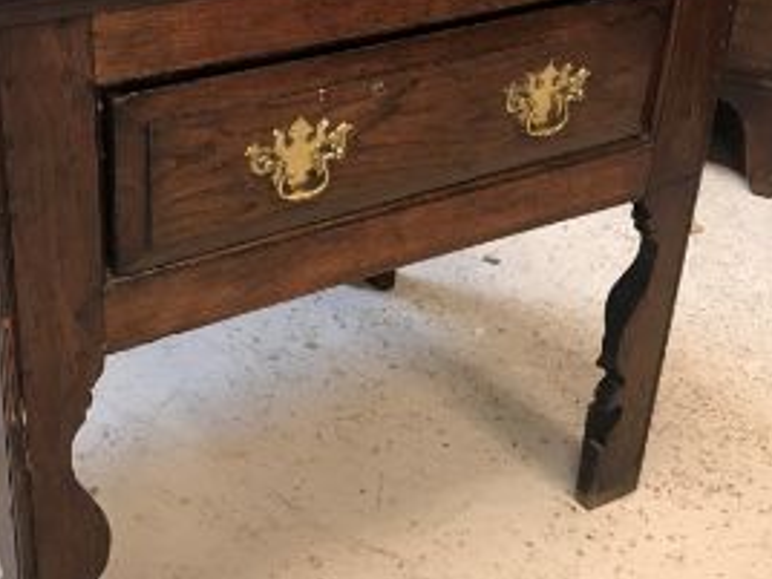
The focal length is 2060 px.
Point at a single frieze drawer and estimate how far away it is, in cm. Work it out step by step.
Pixel: (375, 122)
Opposite edges: (116, 191), (663, 41)
Size in the image = √((663 − 116)² + (191 − 41)²) = 567 px
Physical size ≈ 49.3 cm
Depth = focal length × physical size / size in the image = 2060 × 49.3 / 567 = 179.1 cm
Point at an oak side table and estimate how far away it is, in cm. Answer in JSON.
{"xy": [246, 73], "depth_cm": 169.1}
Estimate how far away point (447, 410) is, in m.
2.399
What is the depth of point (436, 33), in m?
1.788
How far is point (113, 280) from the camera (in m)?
1.725
